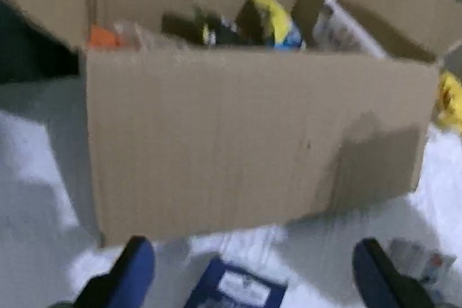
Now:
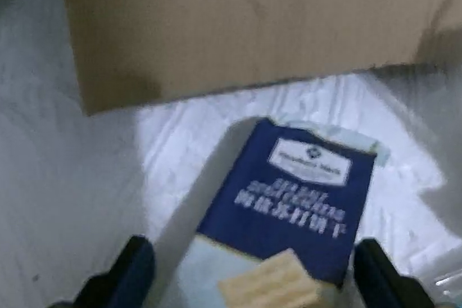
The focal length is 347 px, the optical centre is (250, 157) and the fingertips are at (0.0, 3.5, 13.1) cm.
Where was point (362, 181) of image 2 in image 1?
[276, 303]
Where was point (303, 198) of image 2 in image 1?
out of view
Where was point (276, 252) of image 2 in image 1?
out of view
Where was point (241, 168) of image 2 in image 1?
[200, 290]
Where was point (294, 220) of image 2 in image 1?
out of view
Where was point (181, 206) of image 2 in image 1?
out of view
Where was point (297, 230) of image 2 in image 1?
out of view
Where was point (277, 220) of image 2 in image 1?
out of view
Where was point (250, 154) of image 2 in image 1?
[206, 281]
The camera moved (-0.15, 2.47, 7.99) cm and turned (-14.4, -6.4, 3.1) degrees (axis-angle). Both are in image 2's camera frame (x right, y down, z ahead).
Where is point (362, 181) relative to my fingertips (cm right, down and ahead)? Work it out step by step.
Same point in image 1: (276, 303)
Lens distortion: large, but it mostly cancels out here
With the camera's turn undone = (276, 303) rotated by (14.4, 6.4, -3.1) degrees = (318, 207)
Shift in x = 318 − 362 = -44 px
Pixels from centre = 318 − 250 = 68 px
Depth = (focal length × move right − pixels from centre × move ahead) ÷ shift = (347 × (-0.15) − 68 × 7.99) ÷ (-44) = (-52.05 − 543.32) ÷ (-44) = -595.37 ÷ (-44) = 13.5 cm
Right of the camera ≈ 4.5 cm
Down from the camera ≈ 1.0 cm
Offset = (right, down, depth) − fingertips = (4.5, 1.0, 13.5) − (0.0, 3.5, 13.1) = (4.5, -2.5, 0.4) cm
Between the fingers? no
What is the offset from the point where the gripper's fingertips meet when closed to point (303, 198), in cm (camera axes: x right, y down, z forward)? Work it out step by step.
Same point in image 1: out of view, so can't triangulate
Estimated depth ≈ 12.1 cm
Right of the camera = (x − centre x) × depth ÷ focal length = (303 − 250) × 12.1 ÷ 347 = 1.8 cm
Down from the camera = (y − centre y) × depth ÷ focal length = (198 − 157) × 12.1 ÷ 347 = 1.4 cm
Offset = (right, down, depth) − fingertips = (1.8, 1.4, 12.1) − (0.0, 3.5, 13.1) = (1.8, -2.1, -1.0) cm
Between the fingers? no
